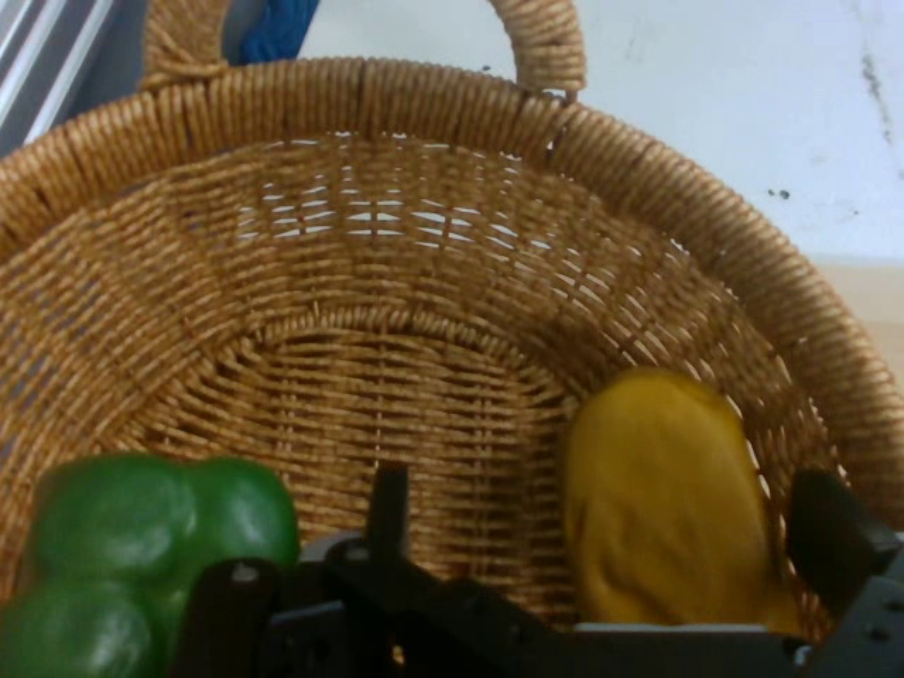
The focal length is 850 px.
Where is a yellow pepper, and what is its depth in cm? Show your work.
Location: (664, 496)
Opposite edges: (564, 507), (770, 499)
Size in pixels = sqrt((770 - 564)**2 + (507 - 499)**2) = 206 px
Real size ~ 4.6 cm
Distance = focal length * real size / size in pixels = 850 * 4.6 / 206 = 19.0 cm
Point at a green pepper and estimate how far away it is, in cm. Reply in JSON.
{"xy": [127, 560], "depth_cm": 16.6}
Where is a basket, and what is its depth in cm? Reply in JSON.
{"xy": [424, 211], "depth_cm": 25.0}
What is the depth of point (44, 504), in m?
0.176
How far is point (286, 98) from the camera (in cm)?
22.0
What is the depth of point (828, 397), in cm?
19.7
